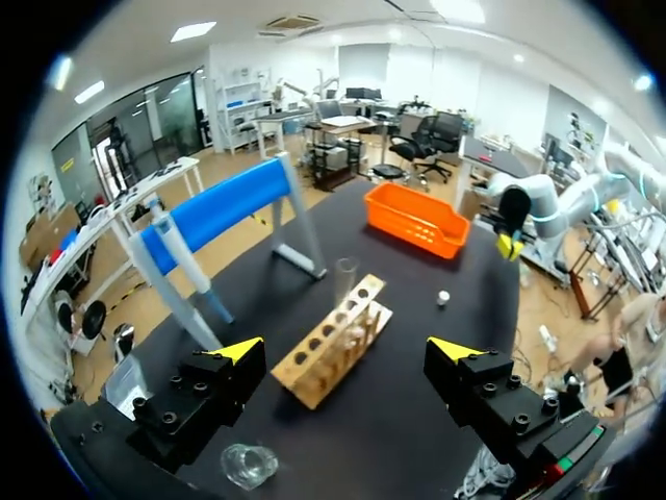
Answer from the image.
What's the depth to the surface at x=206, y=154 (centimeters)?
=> 383 centimeters
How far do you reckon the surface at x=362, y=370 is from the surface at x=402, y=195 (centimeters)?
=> 52 centimeters
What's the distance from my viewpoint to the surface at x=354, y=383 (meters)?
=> 0.34 meters
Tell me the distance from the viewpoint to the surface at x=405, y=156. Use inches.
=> 78 inches
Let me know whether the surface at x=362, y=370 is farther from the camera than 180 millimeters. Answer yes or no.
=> yes
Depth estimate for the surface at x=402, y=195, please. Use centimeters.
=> 66 centimeters
